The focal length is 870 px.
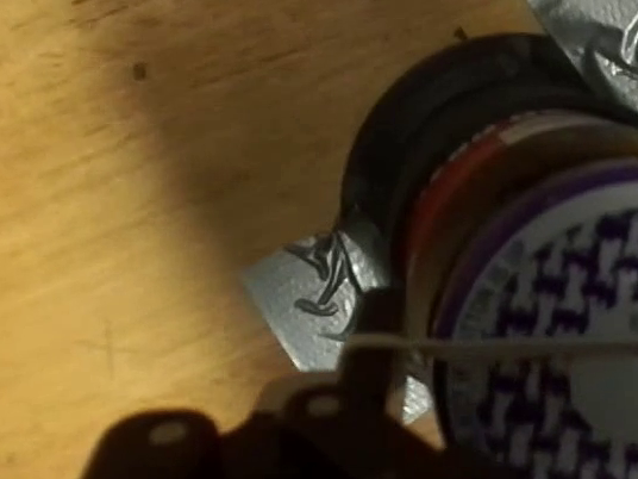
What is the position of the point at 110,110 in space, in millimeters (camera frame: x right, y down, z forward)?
(-58, -37, 261)

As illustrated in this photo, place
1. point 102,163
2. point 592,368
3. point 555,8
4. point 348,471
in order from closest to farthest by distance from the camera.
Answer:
1. point 348,471
2. point 592,368
3. point 555,8
4. point 102,163

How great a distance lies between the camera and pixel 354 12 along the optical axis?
24.9 cm

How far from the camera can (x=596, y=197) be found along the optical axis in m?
0.130

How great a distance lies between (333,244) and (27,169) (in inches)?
3.49

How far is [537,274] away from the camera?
134 mm

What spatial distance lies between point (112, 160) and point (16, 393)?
7.7 centimetres

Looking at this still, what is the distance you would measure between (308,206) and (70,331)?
0.260ft

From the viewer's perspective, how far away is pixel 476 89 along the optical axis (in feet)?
0.774

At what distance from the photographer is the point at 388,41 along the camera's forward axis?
25.0 cm

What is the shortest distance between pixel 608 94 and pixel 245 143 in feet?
0.352

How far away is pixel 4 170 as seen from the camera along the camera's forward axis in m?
0.267

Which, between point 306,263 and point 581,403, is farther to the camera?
point 306,263

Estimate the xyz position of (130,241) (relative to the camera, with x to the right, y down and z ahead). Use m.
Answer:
(-0.054, 0.000, 0.269)

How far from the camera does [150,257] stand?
0.270 metres

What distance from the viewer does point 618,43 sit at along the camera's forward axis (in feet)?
0.797

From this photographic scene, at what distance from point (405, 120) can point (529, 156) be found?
9.4cm

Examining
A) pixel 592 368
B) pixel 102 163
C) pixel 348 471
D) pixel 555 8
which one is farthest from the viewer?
pixel 102 163

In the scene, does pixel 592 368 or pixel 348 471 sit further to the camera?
pixel 592 368

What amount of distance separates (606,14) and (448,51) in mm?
48

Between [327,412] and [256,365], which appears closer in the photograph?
[327,412]

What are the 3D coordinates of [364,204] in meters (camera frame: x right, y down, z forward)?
(0.014, -0.010, 0.257)

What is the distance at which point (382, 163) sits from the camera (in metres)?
0.249
